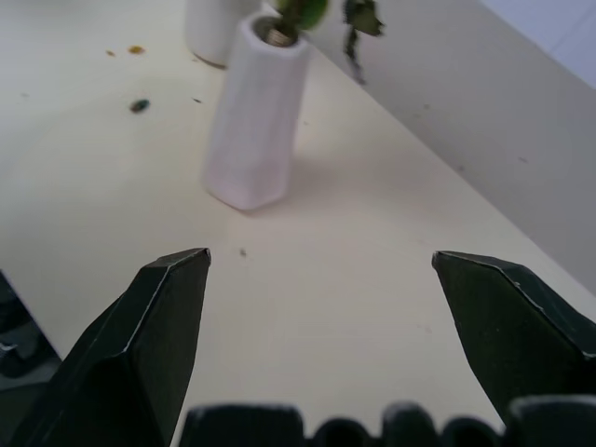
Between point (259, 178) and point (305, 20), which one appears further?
point (259, 178)

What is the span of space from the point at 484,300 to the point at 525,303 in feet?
0.040

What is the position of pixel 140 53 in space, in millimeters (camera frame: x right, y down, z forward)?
(-161, -177, 383)

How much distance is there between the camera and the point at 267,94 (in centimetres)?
22.9

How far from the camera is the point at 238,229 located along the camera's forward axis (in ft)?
1.029

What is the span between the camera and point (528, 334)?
2.64 inches

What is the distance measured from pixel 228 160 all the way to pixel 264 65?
0.273 feet

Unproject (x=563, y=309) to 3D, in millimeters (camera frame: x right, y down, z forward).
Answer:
(48, 16, 65)

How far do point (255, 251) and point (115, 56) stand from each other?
0.252 meters

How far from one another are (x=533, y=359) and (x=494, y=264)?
20 mm

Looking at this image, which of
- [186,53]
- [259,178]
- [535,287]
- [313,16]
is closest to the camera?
[535,287]

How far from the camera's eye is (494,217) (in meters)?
0.415

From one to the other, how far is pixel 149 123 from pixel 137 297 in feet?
1.022

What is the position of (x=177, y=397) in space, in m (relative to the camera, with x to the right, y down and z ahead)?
(-0.024, 0.036, 0.074)

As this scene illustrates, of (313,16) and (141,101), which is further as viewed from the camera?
(141,101)

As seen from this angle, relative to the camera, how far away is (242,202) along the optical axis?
0.309 m

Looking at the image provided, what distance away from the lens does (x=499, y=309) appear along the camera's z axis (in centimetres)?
7.5

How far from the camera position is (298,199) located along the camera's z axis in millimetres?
347

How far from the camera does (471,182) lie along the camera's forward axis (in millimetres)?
435

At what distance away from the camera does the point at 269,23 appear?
22.6 centimetres

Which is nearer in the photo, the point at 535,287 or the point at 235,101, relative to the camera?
the point at 535,287

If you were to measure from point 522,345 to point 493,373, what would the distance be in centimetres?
1.2

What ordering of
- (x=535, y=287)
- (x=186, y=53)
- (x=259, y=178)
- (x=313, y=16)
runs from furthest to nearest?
(x=186, y=53) → (x=259, y=178) → (x=313, y=16) → (x=535, y=287)
